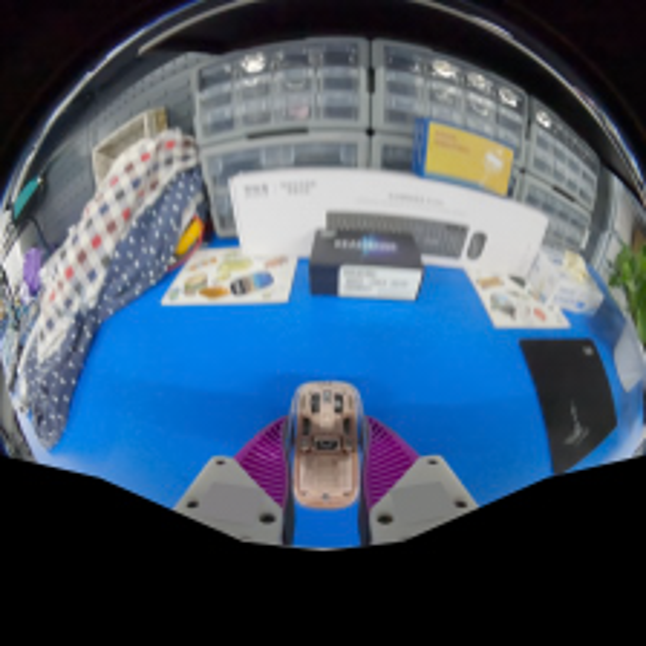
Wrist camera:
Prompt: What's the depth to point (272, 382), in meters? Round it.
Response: 0.25 meters

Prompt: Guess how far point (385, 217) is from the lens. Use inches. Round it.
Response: 13 inches

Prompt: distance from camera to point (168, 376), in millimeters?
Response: 254 millimeters

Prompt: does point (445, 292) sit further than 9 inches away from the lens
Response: Yes

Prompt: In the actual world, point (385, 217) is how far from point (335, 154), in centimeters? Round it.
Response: 13 centimeters

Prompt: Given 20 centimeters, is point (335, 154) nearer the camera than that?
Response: No

